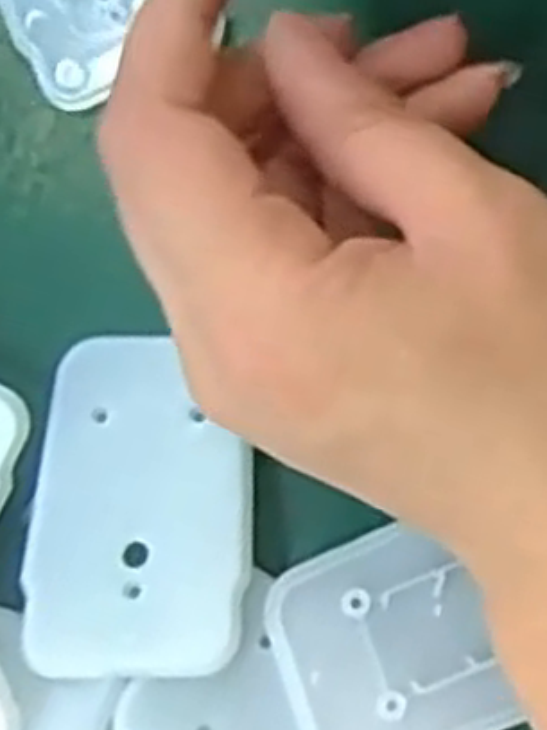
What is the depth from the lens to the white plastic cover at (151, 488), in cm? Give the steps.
Edges: (135, 337), (135, 677)
Real size across the view ≈ 7.0 cm
Size in the image = 677 - 337 = 340 px
Focal length ≈ 1260 px
Depth = focal length · real size / size in the image = 1260 · 7.0 / 340 = 25.9 cm
